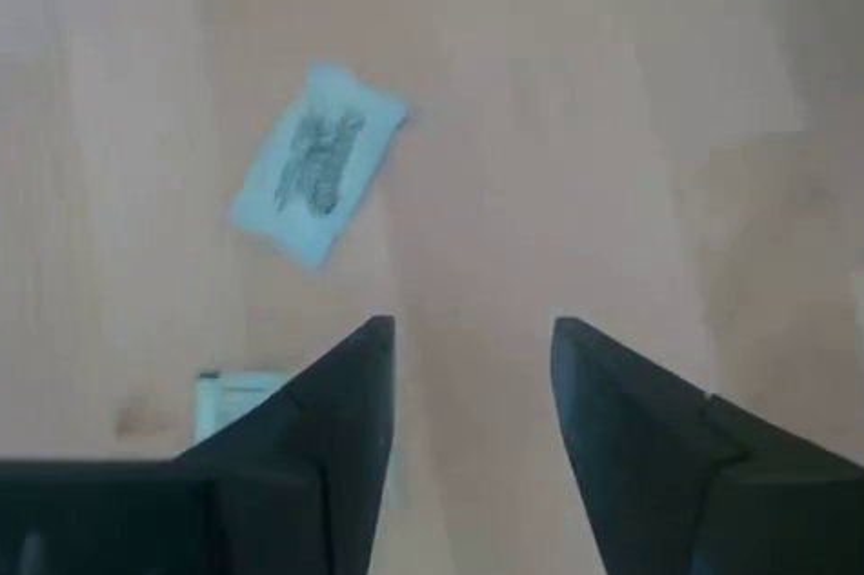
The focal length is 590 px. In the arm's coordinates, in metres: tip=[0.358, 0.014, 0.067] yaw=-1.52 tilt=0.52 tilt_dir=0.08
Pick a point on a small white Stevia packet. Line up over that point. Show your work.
Small white Stevia packet: pixel (328, 144)
Spot straight below the gripper: (454, 352)
Offset right in the image ~ -0.040 m
Offset up in the image ~ 0.064 m
Image right, in the arm's axes = (cos(yaw), sin(yaw)) = (cos(-1.52), sin(-1.52)) = (0.051, -0.999)
Image up, in the arm's axes = (-sin(yaw), cos(yaw)) = (0.999, 0.051)
Move = offset right * image right + offset up * image up = -0.040 * (0.051, -0.999) + 0.064 * (0.999, 0.051) = (0.062, 0.043) m
Goal = tip + move = (0.358, 0.014) + (0.062, 0.043) = (0.420, 0.057) m
Distance to move = sqrt(0.062**2 + 0.043**2) = 0.075 m
Already lined up (within 0.02 m)? 0.075 >= 0.02, so no
